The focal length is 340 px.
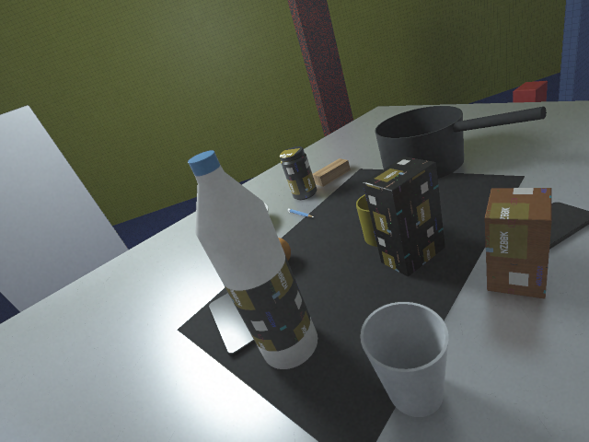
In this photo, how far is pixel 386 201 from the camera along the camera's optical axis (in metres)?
0.50

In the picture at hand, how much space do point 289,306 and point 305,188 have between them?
49.5cm

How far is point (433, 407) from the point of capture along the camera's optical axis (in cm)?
36.3

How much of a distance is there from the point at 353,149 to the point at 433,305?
0.71m

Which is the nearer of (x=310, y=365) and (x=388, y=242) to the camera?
(x=310, y=365)

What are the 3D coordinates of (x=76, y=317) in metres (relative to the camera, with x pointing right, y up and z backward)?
(-0.495, -0.219, -0.765)

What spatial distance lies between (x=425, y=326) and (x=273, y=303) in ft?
0.58

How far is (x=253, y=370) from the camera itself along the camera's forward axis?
0.49 meters

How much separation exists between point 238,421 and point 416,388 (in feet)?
0.78

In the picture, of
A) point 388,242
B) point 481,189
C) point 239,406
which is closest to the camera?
point 239,406

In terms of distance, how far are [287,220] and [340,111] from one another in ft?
4.12

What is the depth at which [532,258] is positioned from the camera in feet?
1.38

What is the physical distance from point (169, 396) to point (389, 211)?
42.8cm

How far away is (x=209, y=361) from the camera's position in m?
0.53

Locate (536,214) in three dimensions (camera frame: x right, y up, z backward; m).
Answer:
(0.287, 0.008, -0.399)

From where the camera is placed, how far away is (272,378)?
1.545ft

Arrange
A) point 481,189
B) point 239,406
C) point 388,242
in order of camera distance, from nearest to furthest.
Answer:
1. point 239,406
2. point 388,242
3. point 481,189

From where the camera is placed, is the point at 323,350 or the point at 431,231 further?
the point at 431,231

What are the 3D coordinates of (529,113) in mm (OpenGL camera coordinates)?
(424, 193, -606)

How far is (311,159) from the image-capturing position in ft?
3.76

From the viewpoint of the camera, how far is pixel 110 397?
0.53 m

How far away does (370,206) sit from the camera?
539 millimetres

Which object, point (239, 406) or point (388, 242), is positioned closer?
point (239, 406)
